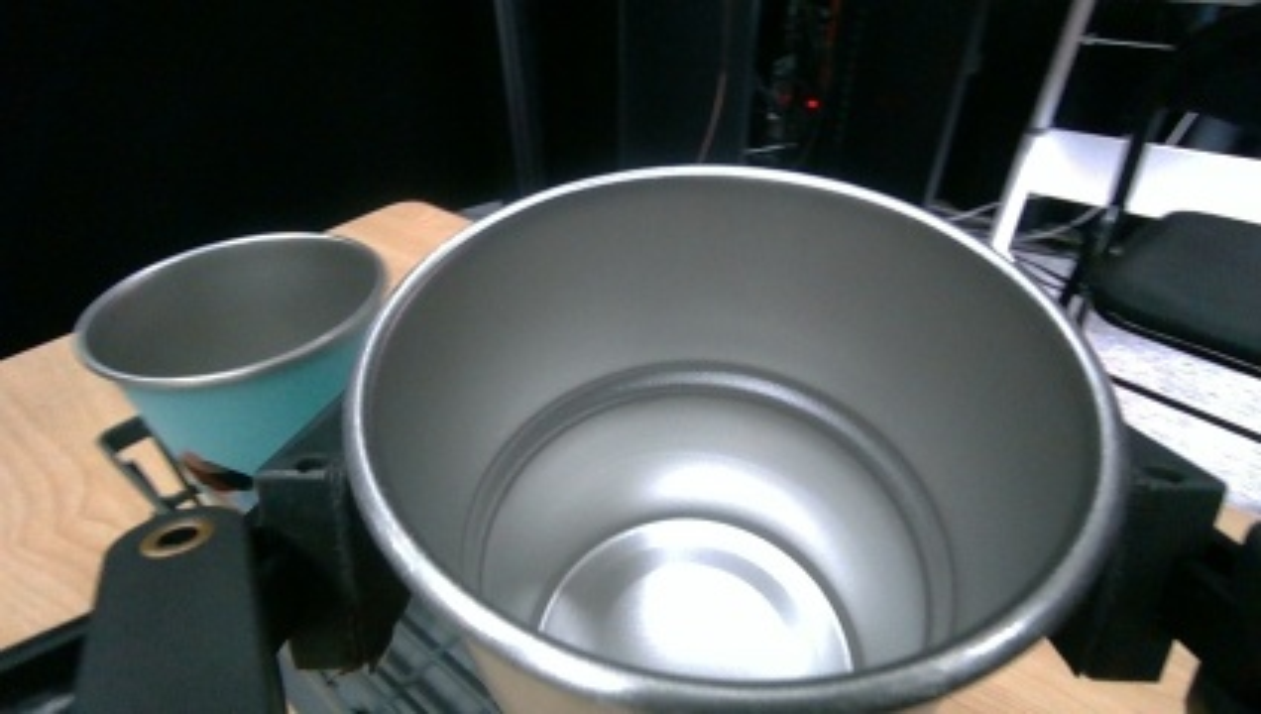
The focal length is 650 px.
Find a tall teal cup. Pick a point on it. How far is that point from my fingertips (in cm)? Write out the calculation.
Where the fingertips would meet: pixel (680, 394), depth ≈ 11.2 cm
Tall teal cup: pixel (224, 334), depth ≈ 22.9 cm
Forward = object depth - fingertip depth = 22.9 - 11.2 = 11.7 cm
Right of the fingertips ≈ -15.3 cm
Down from the fingertips ≈ -1.4 cm
Distance = √(forward² + right² + down²) = √(11.7² + (-15.3)² + (-1.4)²) = 19.3 cm
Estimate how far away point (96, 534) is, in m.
0.323
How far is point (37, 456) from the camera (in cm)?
36.9
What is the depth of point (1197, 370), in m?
1.364
